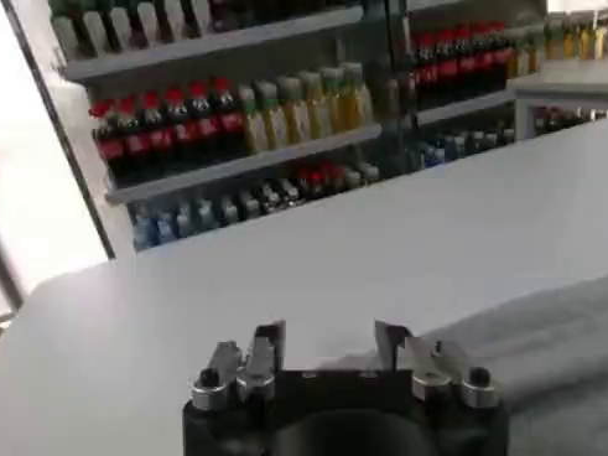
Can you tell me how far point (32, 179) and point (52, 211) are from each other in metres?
0.155

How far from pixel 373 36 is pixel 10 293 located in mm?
1845

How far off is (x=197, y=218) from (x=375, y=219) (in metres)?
0.956

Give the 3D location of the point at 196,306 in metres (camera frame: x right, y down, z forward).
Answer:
(-0.100, 0.073, 0.378)

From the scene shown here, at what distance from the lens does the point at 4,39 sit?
1.558 metres

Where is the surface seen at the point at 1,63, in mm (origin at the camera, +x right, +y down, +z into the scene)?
(-1166, -633, 1582)

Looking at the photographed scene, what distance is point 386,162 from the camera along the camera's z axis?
139.7 centimetres

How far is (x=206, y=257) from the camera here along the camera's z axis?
47.8 cm

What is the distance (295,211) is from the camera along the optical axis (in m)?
0.562

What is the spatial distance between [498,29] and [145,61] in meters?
1.187

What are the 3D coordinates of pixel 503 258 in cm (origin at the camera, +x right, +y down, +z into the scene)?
(17.3, 2.6, 35.2)

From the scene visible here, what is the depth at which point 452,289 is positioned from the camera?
324 millimetres

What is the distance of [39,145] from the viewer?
1704mm

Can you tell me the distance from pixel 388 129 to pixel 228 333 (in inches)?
44.10

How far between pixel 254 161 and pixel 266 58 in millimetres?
504

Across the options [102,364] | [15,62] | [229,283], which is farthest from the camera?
[15,62]

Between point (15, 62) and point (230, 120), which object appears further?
point (15, 62)

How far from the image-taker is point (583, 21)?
1.481 metres

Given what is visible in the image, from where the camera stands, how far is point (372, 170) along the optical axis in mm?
1423

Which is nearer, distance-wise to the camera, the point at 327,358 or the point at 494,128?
the point at 327,358

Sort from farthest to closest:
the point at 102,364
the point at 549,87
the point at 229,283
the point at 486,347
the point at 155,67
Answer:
the point at 155,67 > the point at 549,87 > the point at 229,283 > the point at 102,364 > the point at 486,347

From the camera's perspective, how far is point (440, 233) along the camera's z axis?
0.417 metres

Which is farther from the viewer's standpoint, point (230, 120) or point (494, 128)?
point (494, 128)
